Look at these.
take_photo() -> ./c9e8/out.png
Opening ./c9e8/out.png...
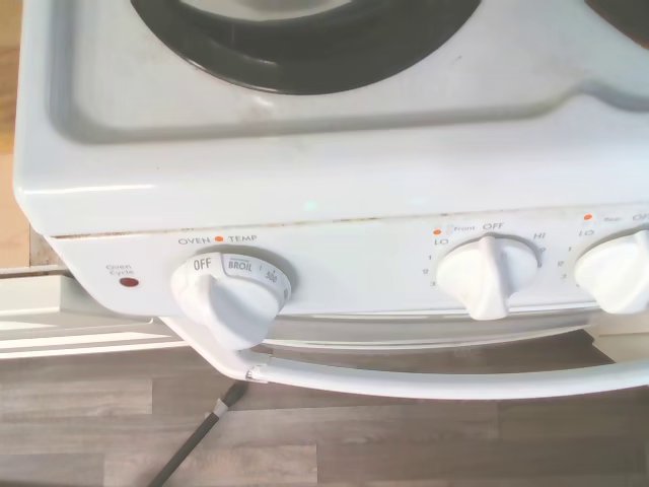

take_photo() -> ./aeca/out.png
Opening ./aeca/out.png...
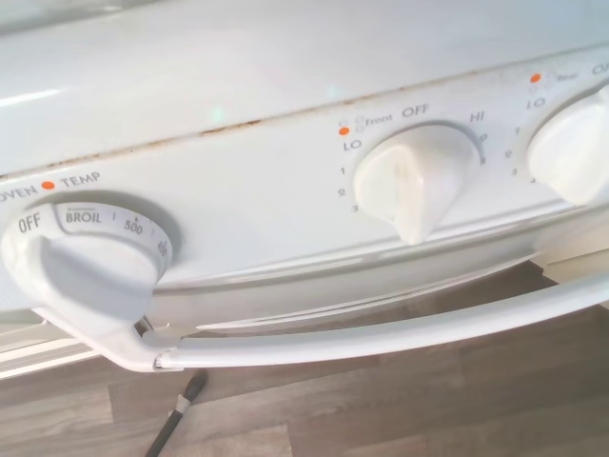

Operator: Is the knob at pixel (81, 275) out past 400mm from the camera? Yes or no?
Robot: no
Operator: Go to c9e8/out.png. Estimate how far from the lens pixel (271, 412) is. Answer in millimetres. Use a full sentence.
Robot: The photo places pixel (271, 412) at a depth of 1163mm.
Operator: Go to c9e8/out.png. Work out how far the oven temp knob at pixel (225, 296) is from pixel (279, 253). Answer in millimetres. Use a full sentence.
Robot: The estimated distance from pixel (279, 253) to the oven temp knob at pixel (225, 296) is 34mm.
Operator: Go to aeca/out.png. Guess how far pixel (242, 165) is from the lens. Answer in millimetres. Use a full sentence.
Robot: As far as I can tell, pixel (242, 165) is 211mm from the camera.
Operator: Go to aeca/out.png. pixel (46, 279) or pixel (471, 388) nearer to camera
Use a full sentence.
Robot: Between pixel (471, 388) and pixel (46, 279), the nearer to the camera turns out to be pixel (46, 279).
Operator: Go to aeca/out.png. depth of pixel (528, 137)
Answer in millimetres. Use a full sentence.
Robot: From where the picture was taken, pixel (528, 137) is about 230mm away.
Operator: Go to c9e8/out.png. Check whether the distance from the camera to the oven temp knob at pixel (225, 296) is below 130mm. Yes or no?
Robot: no
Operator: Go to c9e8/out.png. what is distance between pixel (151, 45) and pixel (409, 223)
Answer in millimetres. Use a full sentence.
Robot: The real-world distance between pixel (151, 45) and pixel (409, 223) is approximately 146mm.
